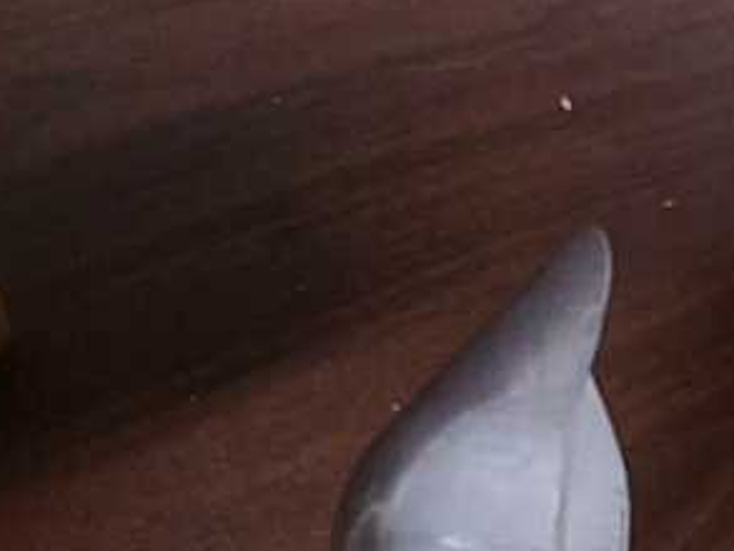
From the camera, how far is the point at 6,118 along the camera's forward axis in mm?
232

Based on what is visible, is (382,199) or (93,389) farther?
(382,199)

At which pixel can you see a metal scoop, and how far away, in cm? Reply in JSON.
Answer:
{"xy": [482, 522], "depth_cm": 9.4}

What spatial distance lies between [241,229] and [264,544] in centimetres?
8.9

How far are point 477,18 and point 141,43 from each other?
0.121 metres

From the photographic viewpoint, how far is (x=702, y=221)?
0.993ft

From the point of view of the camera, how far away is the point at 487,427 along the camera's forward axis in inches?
3.99

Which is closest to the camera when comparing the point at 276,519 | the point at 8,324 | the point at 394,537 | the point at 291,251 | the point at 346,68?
the point at 394,537

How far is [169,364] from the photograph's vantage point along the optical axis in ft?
0.743

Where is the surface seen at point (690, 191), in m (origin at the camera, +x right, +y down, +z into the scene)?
(0.123, -0.033, 0.305)

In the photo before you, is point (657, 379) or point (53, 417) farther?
point (657, 379)

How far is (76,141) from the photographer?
23.7cm

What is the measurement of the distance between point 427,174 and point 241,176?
0.198ft

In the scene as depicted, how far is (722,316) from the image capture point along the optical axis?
0.291 metres

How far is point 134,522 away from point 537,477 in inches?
5.78

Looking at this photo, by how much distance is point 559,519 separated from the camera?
0.306 feet

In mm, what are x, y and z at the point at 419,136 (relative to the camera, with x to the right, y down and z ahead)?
(17, -45, 274)

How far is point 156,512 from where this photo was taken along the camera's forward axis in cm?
21.3
